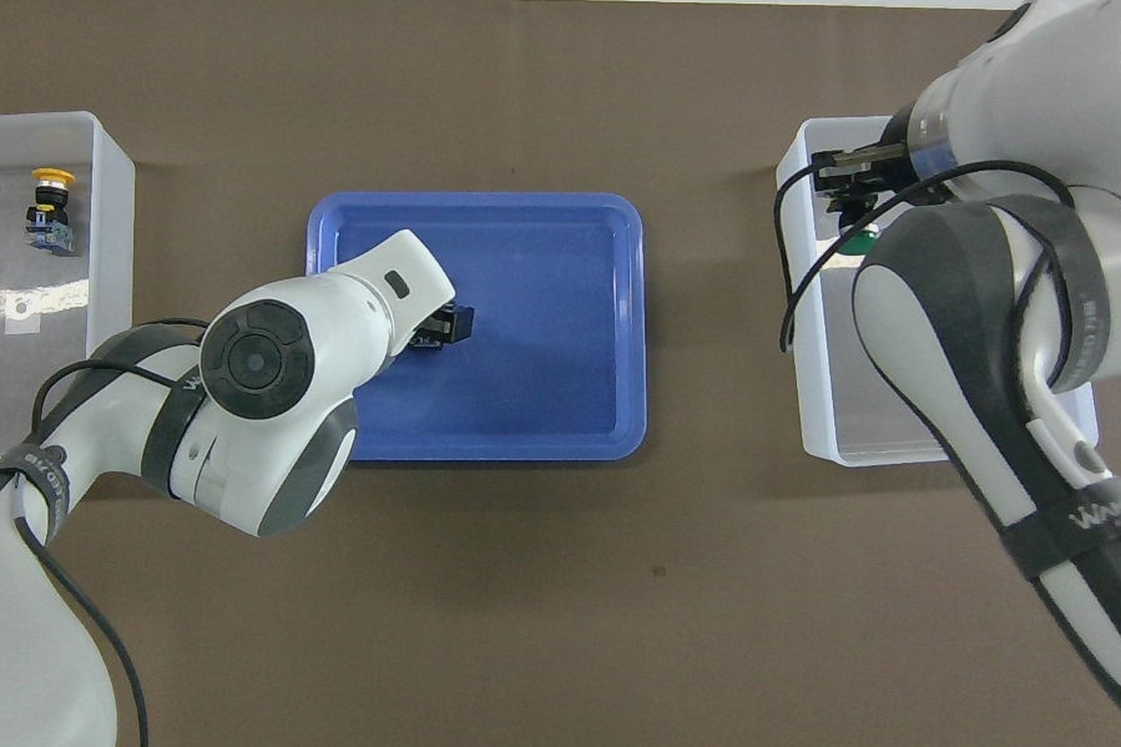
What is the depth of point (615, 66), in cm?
92.4
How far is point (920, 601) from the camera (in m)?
0.850
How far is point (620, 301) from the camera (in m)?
0.873
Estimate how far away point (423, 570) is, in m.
0.848
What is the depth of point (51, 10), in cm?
92.9
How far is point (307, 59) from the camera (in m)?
0.922
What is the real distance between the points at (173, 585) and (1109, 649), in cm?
76.8
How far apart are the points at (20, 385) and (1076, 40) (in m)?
0.904
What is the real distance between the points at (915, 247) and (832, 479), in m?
0.512
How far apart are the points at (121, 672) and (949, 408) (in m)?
0.771
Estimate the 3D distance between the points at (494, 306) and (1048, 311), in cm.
56.6
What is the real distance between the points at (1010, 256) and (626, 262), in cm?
50.1
